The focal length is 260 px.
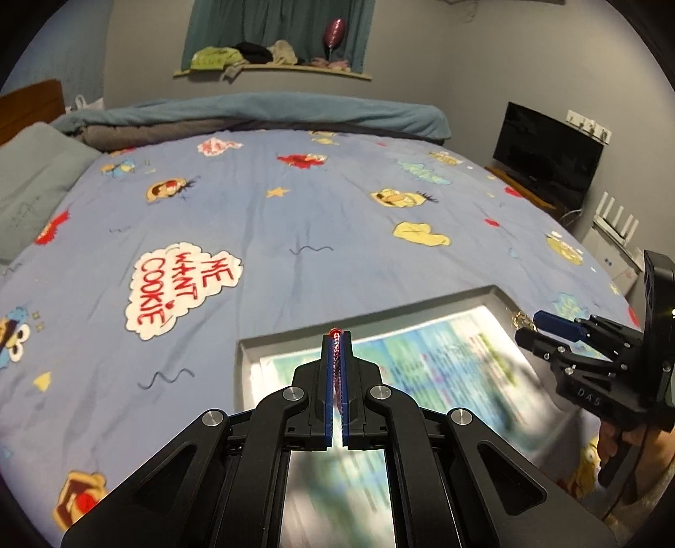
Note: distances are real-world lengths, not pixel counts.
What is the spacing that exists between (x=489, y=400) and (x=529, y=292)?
22.2 centimetres

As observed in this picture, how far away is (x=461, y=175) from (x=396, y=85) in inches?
70.11

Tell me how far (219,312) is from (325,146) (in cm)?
67.0

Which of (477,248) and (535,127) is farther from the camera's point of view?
(535,127)

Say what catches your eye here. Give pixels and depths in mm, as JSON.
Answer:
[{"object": "soft blue bedsheet", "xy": [295, 219], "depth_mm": 394}]

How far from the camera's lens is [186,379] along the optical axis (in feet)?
0.615

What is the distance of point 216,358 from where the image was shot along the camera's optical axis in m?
0.210

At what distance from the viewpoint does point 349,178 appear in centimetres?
55.7

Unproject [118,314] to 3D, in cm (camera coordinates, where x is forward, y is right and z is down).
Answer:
(21.3, -24.7, 4.0)

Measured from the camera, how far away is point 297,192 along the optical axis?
0.473 meters

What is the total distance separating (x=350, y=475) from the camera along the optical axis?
0.150 meters

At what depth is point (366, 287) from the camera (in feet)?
0.989

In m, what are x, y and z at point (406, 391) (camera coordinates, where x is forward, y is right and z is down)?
(0.209, 0.061, 0.099)

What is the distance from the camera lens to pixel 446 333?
0.259 m

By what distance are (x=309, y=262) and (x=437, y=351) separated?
184mm

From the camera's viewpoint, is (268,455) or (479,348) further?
(479,348)

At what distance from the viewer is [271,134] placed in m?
0.816

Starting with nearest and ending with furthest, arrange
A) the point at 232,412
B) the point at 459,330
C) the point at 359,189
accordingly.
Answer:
the point at 232,412
the point at 459,330
the point at 359,189
